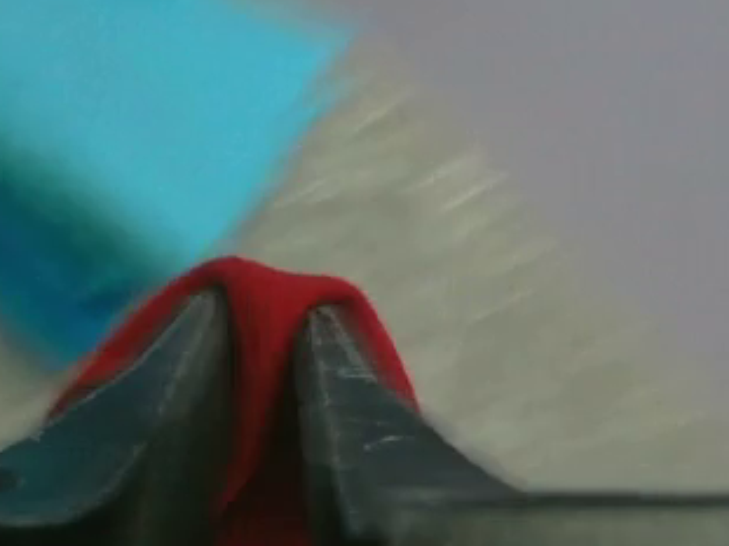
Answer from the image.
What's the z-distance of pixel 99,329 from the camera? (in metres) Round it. Looking through the camera, pixel 99,329 is about 0.42 metres away.
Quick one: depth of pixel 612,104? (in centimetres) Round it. The depth of pixel 612,104 is 67 centimetres.
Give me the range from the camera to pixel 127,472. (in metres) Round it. Looking through the camera, pixel 127,472 is about 0.08 metres away.
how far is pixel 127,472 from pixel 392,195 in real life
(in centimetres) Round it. In the real scene, pixel 392,195 and pixel 127,472 are separated by 57 centimetres, point to point.
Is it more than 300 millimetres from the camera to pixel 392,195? yes
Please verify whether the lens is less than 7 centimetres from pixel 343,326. no
